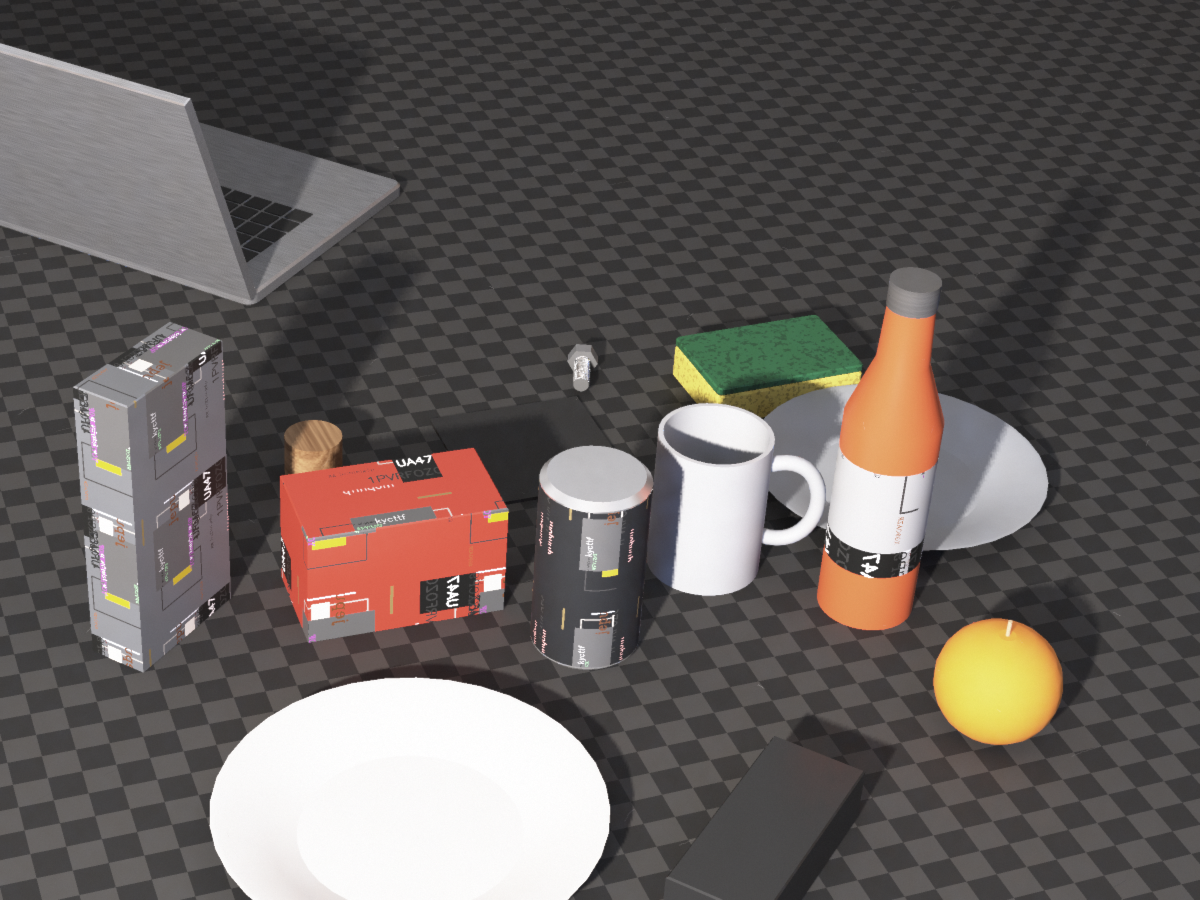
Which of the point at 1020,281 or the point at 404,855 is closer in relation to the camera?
the point at 404,855

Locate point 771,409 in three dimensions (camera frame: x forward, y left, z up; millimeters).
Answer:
(1596, -120, 28)

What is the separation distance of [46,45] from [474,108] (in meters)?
0.397

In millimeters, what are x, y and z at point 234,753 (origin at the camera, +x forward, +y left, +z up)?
(1238, 199, -166)

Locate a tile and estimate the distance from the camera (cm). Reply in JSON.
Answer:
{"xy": [520, 440], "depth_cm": 155.1}

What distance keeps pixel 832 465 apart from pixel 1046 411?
0.612 ft

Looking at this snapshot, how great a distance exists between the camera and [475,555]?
4.478 feet

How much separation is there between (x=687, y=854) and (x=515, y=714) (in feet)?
0.507

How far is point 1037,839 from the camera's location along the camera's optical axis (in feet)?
4.119

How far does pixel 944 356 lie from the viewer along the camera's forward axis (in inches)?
66.40

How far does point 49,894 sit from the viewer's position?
1173 mm

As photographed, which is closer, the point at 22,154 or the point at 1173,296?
the point at 22,154

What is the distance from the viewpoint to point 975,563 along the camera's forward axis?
1.470 meters

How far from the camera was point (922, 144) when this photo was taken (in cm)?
198.8

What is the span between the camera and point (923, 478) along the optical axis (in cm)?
134.9

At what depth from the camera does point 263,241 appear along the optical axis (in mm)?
1740

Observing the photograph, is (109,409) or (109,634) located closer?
(109,409)

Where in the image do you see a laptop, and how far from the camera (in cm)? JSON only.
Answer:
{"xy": [162, 182], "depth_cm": 160.4}

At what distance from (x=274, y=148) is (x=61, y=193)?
0.241m
